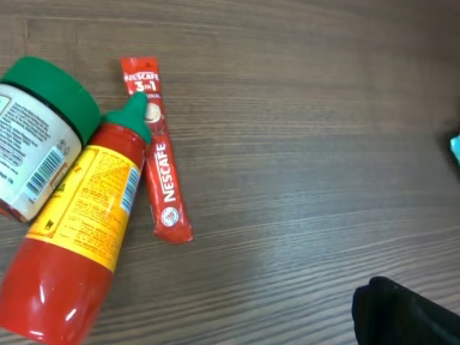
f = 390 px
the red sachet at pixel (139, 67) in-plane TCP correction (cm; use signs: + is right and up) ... (-3, 0)
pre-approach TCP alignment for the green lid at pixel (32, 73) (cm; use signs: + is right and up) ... (-8, 2)
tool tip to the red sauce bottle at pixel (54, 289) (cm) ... 14
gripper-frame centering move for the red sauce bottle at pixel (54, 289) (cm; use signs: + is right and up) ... (-7, -8)
